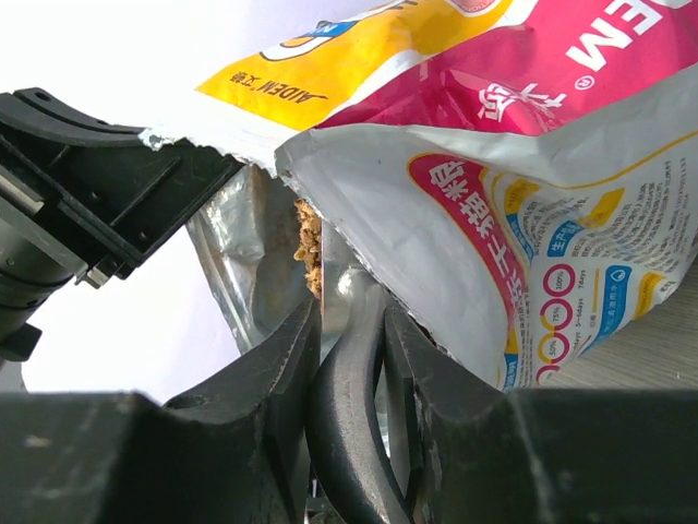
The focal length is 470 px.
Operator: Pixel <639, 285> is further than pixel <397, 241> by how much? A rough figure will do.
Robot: approx. 94 mm
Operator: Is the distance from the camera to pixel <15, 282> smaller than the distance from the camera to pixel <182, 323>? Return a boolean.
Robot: true
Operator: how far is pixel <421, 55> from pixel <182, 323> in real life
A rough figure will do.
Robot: approx. 647 mm
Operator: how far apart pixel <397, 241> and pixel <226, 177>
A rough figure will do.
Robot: approx. 122 mm
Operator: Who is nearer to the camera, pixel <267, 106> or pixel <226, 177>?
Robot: pixel <267, 106>
